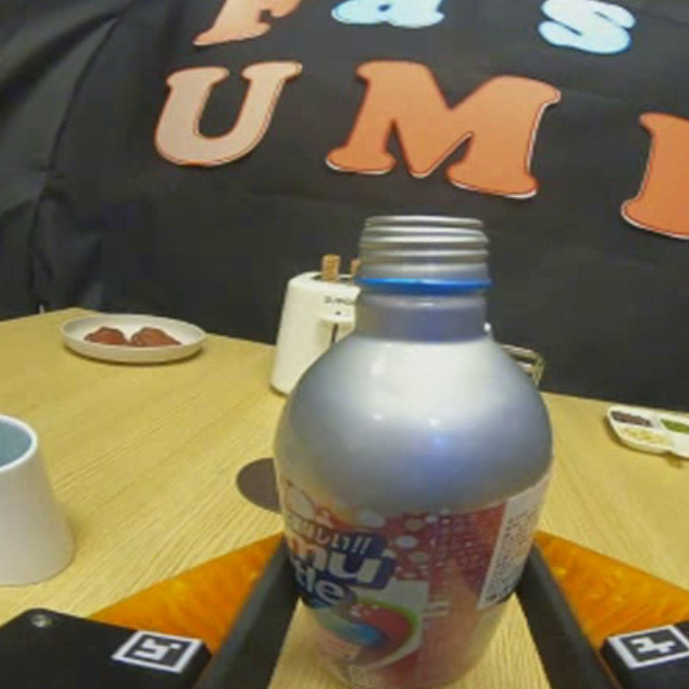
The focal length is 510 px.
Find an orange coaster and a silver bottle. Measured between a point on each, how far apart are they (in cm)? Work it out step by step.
Orange coaster: at (177, 603), depth ≈ 9.7 cm
Silver bottle: at (412, 467), depth ≈ 9.6 cm
Gap in the image plane ≈ 6.9 cm
Depth gap = 9.7 - 9.6 = 0.1 cm
Straight-line distance = √(gap in the image plane² + depth gap²) = √(6.9² + 0.1²) = 6.9 cm
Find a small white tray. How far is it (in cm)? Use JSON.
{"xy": [664, 432], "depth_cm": 61.3}
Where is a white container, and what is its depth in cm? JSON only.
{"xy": [312, 331], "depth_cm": 58.9}
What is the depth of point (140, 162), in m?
0.875
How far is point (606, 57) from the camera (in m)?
0.681
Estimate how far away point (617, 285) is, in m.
0.770
